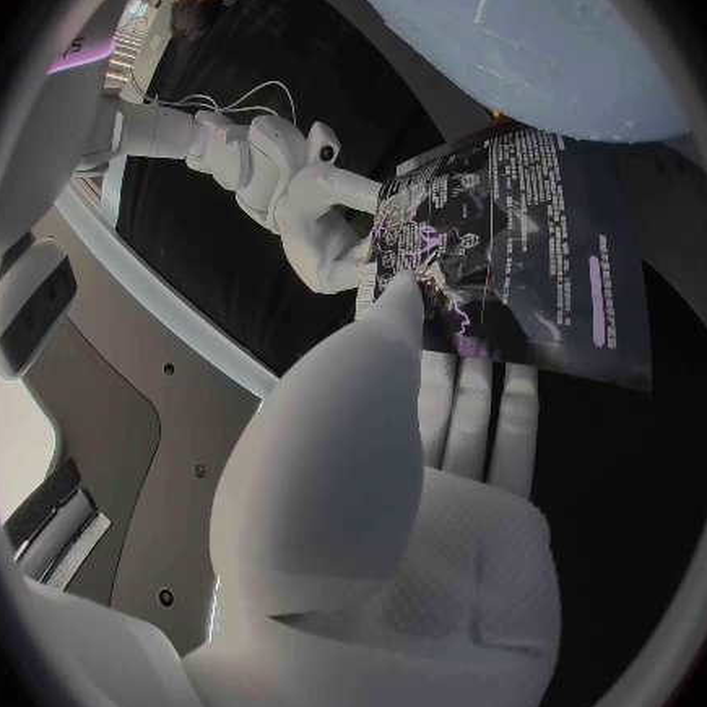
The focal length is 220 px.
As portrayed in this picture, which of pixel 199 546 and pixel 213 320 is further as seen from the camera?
pixel 213 320

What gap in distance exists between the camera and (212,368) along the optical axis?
4.382ft

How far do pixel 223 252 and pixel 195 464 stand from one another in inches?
40.24

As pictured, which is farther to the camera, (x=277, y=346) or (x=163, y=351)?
(x=277, y=346)

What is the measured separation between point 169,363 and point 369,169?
146.8 centimetres

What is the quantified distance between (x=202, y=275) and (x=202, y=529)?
126.1 cm

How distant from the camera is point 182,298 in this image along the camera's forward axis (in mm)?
1321

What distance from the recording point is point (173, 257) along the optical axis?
1.168 meters

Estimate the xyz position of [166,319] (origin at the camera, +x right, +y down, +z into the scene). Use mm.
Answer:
(-1286, -185, 1184)

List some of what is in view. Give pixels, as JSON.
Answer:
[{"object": "packet", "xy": [520, 251]}]

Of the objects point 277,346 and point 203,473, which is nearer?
point 203,473

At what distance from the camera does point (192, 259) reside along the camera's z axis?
1179 millimetres

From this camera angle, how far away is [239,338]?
5.101 feet

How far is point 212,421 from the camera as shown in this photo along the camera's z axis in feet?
3.935

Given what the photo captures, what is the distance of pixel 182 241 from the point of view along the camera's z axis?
1108 mm

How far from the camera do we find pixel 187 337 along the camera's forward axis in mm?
1271

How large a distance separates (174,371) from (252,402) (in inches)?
22.51

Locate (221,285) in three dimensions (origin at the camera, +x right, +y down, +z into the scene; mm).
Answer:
(-881, -364, 1290)
